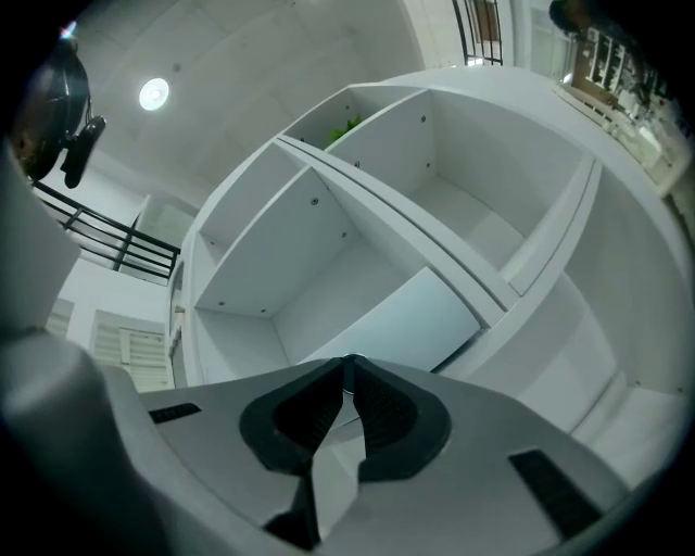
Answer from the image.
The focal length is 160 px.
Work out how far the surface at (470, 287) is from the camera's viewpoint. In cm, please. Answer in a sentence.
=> The estimated depth of the surface at (470, 287) from the camera is 10.2 cm.
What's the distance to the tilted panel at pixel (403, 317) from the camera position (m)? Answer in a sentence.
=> Looking through the camera, the tilted panel at pixel (403, 317) is about 0.111 m away.
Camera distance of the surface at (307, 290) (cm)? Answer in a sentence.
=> From where the picture was taken, the surface at (307, 290) is about 45.3 cm away.
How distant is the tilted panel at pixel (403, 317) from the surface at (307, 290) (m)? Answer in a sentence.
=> Taking depth into account, the surface at (307, 290) and the tilted panel at pixel (403, 317) are 0.374 m apart.
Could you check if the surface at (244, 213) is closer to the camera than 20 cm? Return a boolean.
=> False
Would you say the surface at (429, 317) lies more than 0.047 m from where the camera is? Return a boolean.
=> True
